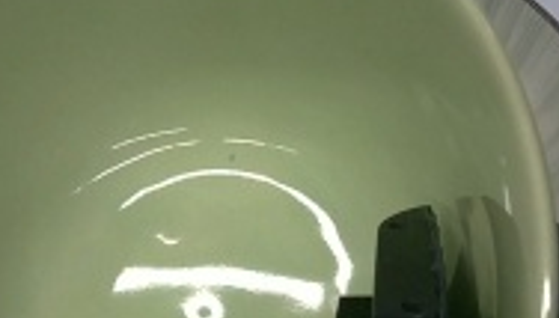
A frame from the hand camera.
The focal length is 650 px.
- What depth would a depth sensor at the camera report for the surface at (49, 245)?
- Approx. 125 mm.
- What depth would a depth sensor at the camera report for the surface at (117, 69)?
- Approx. 115 mm.
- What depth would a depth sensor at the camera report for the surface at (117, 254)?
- Approx. 126 mm.
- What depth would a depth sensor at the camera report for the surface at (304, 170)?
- Approx. 120 mm.
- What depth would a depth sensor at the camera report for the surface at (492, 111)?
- Approx. 65 mm.
